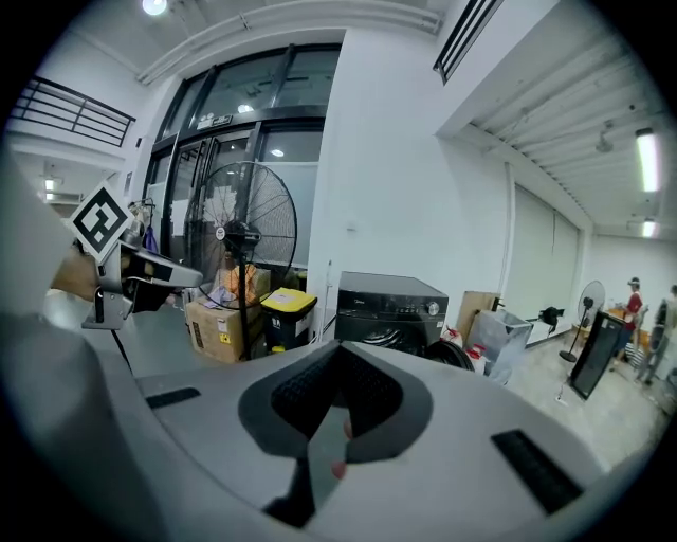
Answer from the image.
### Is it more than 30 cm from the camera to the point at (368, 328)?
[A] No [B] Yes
[B]

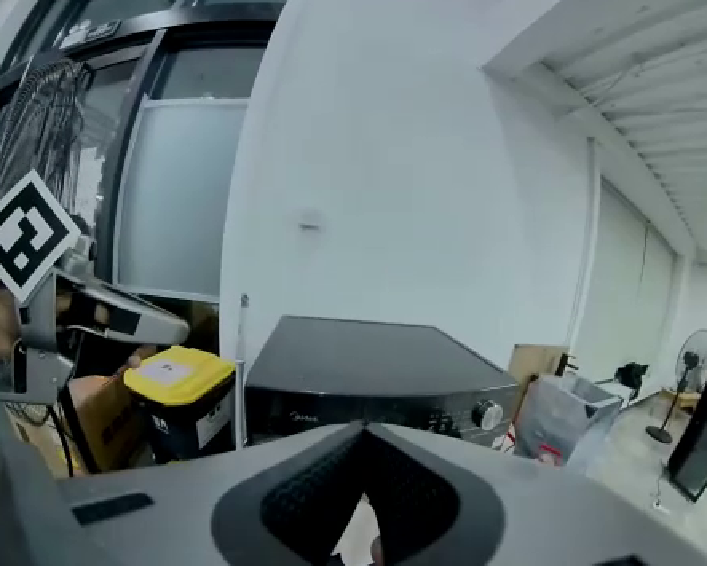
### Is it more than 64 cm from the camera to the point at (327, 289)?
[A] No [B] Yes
[B]

